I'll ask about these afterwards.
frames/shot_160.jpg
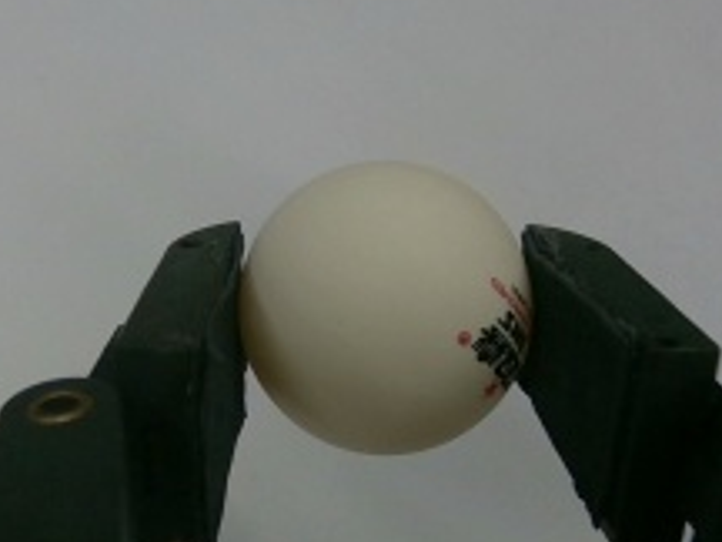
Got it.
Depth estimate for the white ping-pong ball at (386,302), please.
3.2in
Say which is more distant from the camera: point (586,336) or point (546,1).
point (546,1)
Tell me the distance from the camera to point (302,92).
9.5in
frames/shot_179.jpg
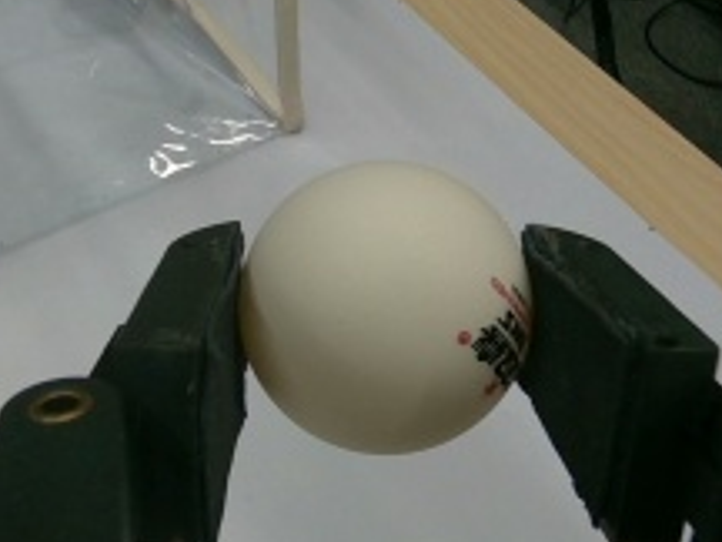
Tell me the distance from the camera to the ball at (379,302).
3.2in
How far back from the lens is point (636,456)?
2.9in
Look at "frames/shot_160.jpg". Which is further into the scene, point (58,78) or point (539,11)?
point (539,11)
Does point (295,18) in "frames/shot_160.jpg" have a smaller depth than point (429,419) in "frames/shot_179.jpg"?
no
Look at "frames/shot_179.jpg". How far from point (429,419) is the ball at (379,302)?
0.6in
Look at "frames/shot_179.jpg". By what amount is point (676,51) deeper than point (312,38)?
44.2in
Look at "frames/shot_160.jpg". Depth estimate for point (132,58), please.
9.3in
